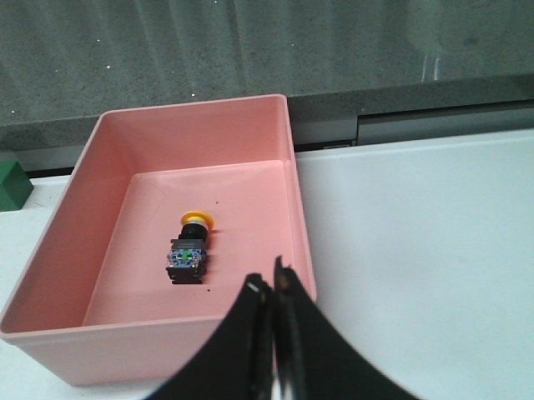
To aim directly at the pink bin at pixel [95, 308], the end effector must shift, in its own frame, down.
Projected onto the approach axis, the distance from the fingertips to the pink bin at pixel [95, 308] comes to 260 millimetres.
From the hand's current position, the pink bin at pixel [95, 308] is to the left.
